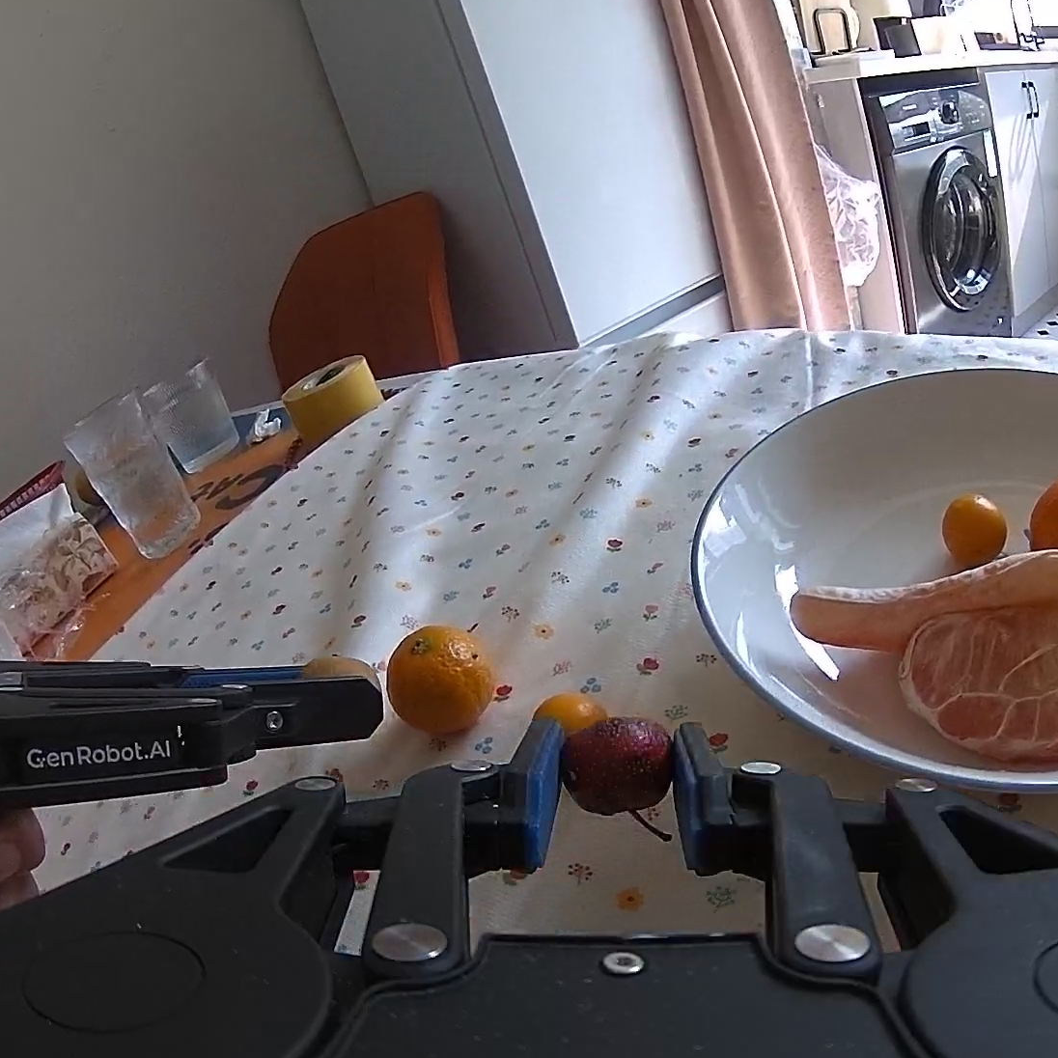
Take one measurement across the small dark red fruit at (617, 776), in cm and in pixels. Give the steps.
Real span ≈ 1.8 cm
Opposite edges: (617, 718), (617, 815)
Span in the image = 815 − 718 = 97 px
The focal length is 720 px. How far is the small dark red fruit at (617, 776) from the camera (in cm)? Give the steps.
Distance = focal length × real span / span in the image = 720 × 1.8 / 97 = 13.4 cm
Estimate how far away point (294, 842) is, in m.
0.07
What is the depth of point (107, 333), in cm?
100.0
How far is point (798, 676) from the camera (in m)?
0.20
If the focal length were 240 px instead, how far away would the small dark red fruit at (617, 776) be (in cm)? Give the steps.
Distance = focal length × real span / span in the image = 240 × 1.8 / 97 = 4.5 cm
